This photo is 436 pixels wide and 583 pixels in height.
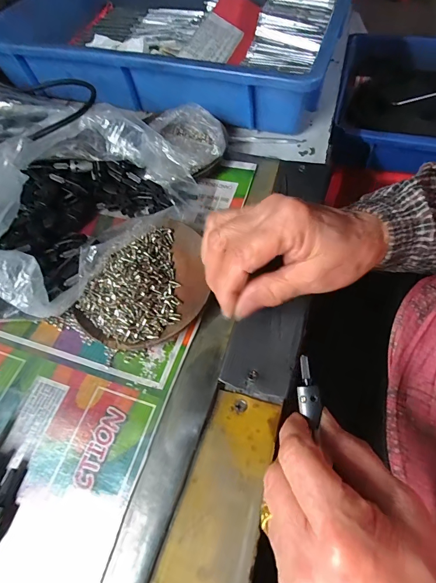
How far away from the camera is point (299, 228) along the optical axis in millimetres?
193

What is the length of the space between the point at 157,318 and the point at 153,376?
42 mm

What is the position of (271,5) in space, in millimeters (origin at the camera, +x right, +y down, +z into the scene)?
(73, -391, 416)

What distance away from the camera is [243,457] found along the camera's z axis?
0.23 meters

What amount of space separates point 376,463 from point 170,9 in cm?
66.6

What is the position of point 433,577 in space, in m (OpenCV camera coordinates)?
(0.085, 0.111, 0.145)

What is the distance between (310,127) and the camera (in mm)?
364

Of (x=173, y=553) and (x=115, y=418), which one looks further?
(x=115, y=418)

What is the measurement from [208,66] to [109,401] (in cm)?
31.0

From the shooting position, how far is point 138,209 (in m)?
0.33

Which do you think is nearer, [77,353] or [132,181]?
[77,353]

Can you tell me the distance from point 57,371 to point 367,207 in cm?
25.9

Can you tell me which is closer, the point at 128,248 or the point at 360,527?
the point at 360,527

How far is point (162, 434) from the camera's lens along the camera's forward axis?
0.781 ft

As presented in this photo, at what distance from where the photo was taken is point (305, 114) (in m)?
0.38

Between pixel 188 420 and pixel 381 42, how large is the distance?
0.67 meters

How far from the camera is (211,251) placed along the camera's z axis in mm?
221

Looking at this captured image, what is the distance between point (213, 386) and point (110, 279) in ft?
0.38

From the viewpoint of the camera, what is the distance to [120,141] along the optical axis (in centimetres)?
31.7

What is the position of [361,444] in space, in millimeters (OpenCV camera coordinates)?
(78, 81, 192)

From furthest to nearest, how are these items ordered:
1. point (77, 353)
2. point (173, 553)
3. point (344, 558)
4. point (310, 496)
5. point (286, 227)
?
point (77, 353), point (173, 553), point (286, 227), point (310, 496), point (344, 558)

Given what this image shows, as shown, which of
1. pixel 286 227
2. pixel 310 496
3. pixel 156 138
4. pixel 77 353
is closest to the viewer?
pixel 310 496

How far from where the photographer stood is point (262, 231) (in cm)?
19.6
